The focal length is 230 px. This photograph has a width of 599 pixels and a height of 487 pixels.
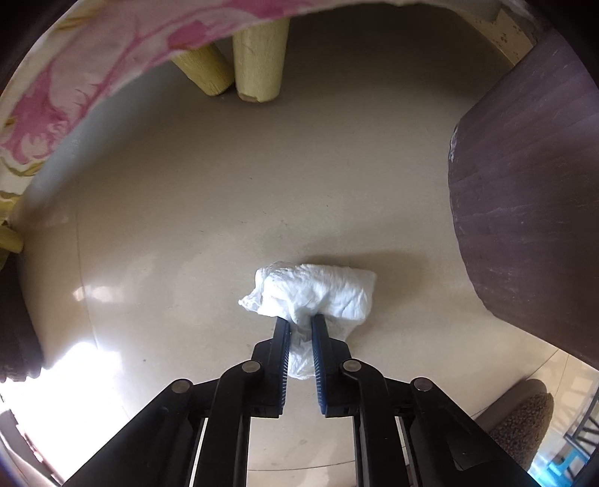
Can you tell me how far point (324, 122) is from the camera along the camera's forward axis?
116 mm

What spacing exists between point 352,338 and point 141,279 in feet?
0.446

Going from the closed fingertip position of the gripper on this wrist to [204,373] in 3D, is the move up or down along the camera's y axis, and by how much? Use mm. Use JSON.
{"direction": "down", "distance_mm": 35}

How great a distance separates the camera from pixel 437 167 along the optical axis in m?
0.119

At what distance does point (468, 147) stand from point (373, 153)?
2.91 inches

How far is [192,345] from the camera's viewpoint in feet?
0.413

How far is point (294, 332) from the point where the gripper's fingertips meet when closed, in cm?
1.8

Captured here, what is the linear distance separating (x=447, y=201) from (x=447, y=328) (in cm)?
8.2

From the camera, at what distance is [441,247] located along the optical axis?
0.401 ft

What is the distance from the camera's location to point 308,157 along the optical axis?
0.386 feet

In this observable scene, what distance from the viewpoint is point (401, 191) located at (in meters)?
0.120

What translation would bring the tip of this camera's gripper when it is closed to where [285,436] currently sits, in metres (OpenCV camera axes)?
(-0.012, 0.088, 0.004)

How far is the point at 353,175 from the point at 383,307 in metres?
0.076

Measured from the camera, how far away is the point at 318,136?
117 millimetres

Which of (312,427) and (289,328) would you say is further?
(312,427)

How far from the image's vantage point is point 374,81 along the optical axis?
0.114 m

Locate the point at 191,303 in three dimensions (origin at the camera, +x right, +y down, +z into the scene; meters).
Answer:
(-0.065, 0.024, 0.124)

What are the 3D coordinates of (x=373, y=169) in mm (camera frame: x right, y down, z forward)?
(41, -53, 119)

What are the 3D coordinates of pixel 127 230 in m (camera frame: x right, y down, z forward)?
(-0.115, -0.022, 0.120)

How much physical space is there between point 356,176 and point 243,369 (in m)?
0.109

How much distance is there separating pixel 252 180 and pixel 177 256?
6.2 centimetres

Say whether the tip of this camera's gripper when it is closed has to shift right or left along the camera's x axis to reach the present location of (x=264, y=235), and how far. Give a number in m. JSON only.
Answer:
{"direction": "left", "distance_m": 0.021}

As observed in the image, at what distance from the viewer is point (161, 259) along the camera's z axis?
12.1cm
